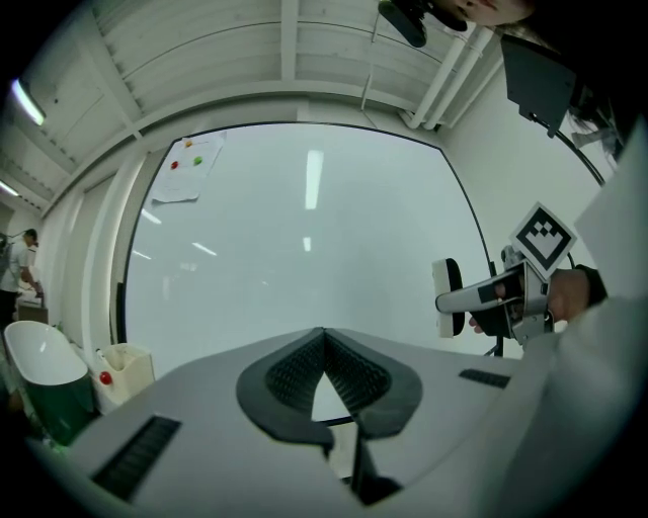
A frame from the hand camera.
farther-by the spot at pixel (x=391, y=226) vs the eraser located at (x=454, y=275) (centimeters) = 20.8
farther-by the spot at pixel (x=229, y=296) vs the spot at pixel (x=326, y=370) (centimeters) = 18.8
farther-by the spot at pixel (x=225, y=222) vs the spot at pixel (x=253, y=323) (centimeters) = 4.5
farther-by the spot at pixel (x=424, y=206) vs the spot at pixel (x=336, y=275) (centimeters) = 9.7
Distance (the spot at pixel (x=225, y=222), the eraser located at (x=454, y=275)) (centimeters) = 45.7
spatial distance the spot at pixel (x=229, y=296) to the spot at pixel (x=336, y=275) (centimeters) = 23.3
